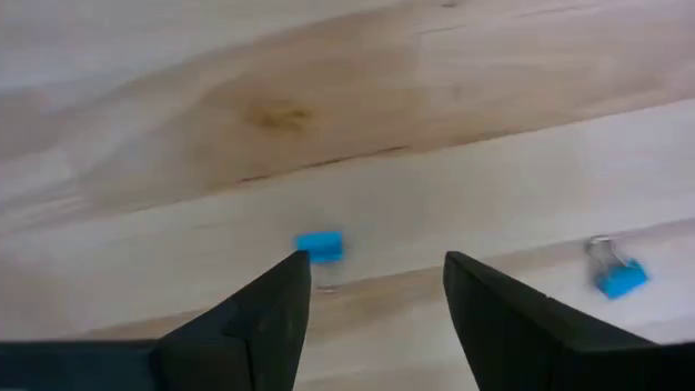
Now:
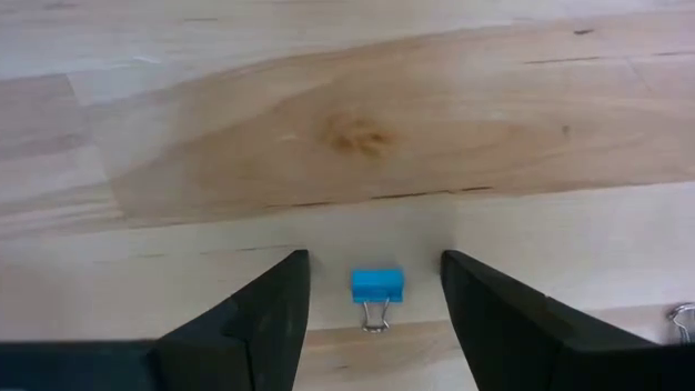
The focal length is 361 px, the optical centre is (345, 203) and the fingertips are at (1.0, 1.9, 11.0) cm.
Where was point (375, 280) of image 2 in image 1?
[317, 242]
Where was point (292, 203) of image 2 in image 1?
[236, 180]
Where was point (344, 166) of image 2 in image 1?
[275, 142]
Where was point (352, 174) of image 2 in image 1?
[282, 148]
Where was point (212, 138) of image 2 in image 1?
[159, 130]
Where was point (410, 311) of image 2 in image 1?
[354, 270]
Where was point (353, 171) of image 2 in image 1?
[283, 146]
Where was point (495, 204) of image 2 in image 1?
[410, 162]
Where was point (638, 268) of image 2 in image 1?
[547, 208]
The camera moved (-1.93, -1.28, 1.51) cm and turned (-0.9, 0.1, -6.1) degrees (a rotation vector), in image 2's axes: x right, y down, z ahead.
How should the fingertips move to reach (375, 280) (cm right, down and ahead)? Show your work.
In image 1: (317, 242)
Lens distortion: small
With the camera's turn undone = (317, 242) rotated by (0.9, -0.1, 6.1) degrees = (313, 233)
Parallax in x = 313 − 375 = -62 px
Pixels from centre = 313 − 345 = -32 px
Depth = (focal length × move right − pixels from centre × move ahead) ÷ parallax = (361 × (-1.93) − (-32) × 1.51) ÷ (-62) = (-696.73 − (-48.32)) ÷ (-62) = -648.41 ÷ (-62) = 10.5 cm
Right of the camera = (x − centre x) × depth ÷ focal length = (375 − 345) × 10.5 ÷ 361 = 0.9 cm
Down from the camera = (y − centre y) × depth ÷ focal length = (280 − 203) × 10.5 ÷ 361 = 2.2 cm
Offset = (right, down, depth) − fingertips = (0.9, 2.2, 10.5) − (1.0, 1.9, 11.0) = (-0.1, 0.3, -0.5) cm
Is that point where the fingertips would close? yes
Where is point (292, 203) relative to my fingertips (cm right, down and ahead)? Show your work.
In image 1: (236, 180)
Lens distortion: small
With the camera's turn undone = (236, 180) rotated by (0.9, -0.1, 6.1) degrees = (239, 163)
Parallax in x = 239 − 292 = -53 px
Pixels from centre = 239 − 345 = -106 px
Depth = (focal length × move right − pixels from centre × move ahead) ÷ parallax = (361 × (-1.93) − (-106) × 1.51) ÷ (-53) = (-696.73 − (-160.06)) ÷ (-53) = -536.67 ÷ (-53) = 10.1 cm
Right of the camera = (x − centre x) × depth ÷ focal length = (292 − 345) × 10.1 ÷ 361 = -1.5 cm
Down from the camera = (y − centre y) × depth ÷ focal length = (203 − 203) × 10.1 ÷ 361 = 0.0 cm
Offset = (right, down, depth) − fingertips = (-1.5, 0.0, 10.1) − (1.0, 1.9, 11.0) = (-2.5, -1.9, -0.9) cm
Is that point where the fingertips would close? no
